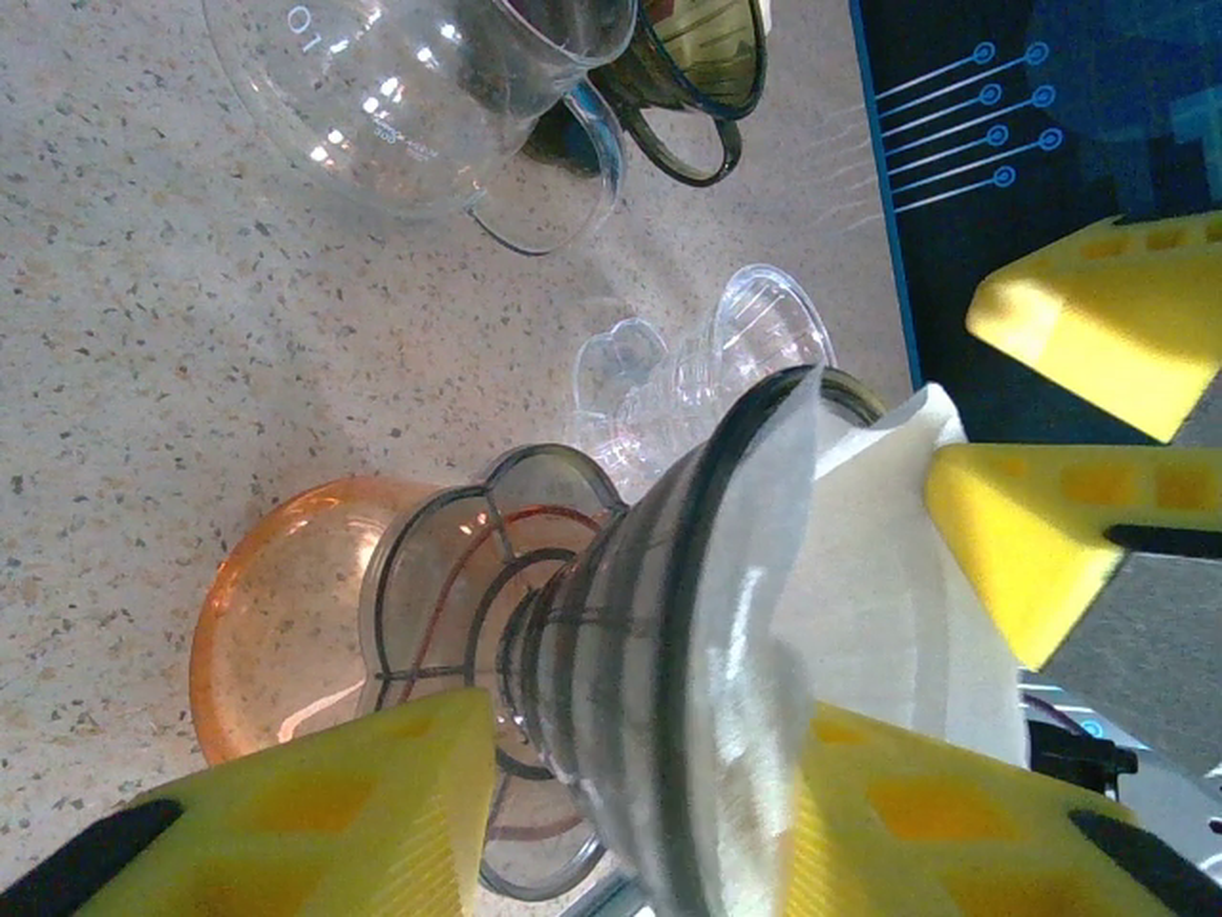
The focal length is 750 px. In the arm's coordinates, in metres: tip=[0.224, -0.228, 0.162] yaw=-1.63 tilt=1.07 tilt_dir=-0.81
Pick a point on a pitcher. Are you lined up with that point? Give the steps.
Pitcher: pixel (405, 100)
Spot straight below the gripper: (621, 730)
Gap right in the picture ≈ 0.028 m (as if seen from straight overhead; perspective puts the point's pixel left of the landing spot)
Gap up in the picture ≈ 0.159 m
Picture right, in the arm's axes = (cos(yaw), sin(yaw)) = (cos(-1.63), sin(-1.63)) = (-0.059, -0.998)
Picture up, in the arm's axes = (-sin(yaw), cos(yaw)) = (0.998, -0.059)
Move = gap right × picture right + gap up × picture up = 0.028 × (-0.059, -0.998) + 0.159 × (0.998, -0.059) = (0.157, -0.037) m
Goal = tip + move = (0.224, -0.228) + (0.157, -0.037) = (0.381, -0.265) m
Distance to move = √(0.157² + (-0.037)²) = 0.161 m
Lined up (within 0.02 m)? 0.161 ≥ 0.02, so no
